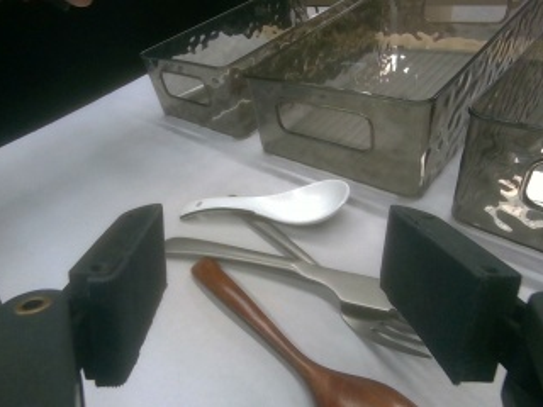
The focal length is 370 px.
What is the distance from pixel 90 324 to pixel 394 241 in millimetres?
73

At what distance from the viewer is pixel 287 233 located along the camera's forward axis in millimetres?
266

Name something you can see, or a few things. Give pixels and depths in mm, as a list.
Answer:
- wooden spoon (263,331): 203 mm
- white spoon (280,204): 275 mm
- metal fork (357,297): 207 mm

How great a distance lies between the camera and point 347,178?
297 millimetres

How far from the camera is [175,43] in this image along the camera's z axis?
442 mm

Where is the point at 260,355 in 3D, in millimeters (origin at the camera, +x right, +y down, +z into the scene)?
(-6, 82, 200)

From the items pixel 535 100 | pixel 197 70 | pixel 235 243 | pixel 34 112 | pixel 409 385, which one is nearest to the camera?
pixel 409 385

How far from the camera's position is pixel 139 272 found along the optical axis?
7.8 centimetres

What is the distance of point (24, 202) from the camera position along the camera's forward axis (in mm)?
358

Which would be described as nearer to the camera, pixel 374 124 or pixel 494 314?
pixel 494 314

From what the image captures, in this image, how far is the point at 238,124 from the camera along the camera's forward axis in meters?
0.364

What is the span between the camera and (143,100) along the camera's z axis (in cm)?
50.2

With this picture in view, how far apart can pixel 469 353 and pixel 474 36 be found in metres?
0.441

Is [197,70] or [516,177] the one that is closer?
[516,177]

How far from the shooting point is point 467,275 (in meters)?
0.072

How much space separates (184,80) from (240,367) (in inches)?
11.56

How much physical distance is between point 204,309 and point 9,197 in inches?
11.31

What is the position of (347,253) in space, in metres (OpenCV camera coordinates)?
(0.048, 0.032, 0.243)
